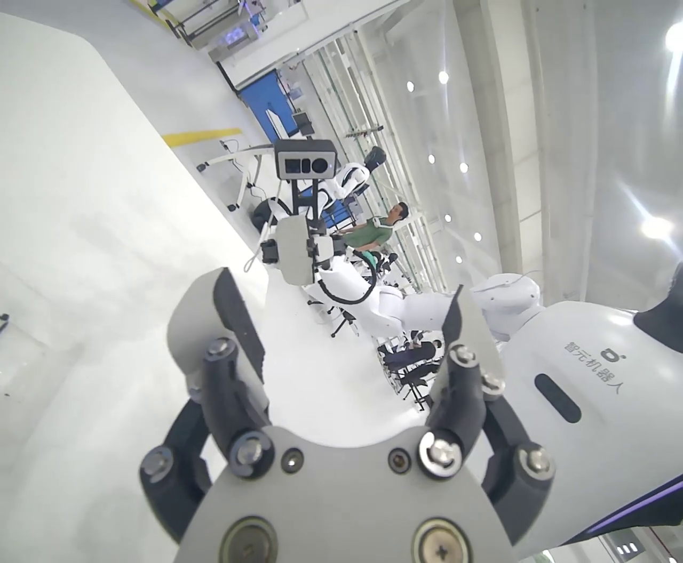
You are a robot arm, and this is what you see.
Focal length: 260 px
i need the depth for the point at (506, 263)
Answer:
17.7 ft
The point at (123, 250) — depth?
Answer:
1.0 ft
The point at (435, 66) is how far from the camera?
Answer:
13.0 ft
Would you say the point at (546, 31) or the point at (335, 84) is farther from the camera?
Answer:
the point at (335, 84)
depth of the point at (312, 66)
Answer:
15.1 ft
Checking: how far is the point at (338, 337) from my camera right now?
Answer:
10.7 ft
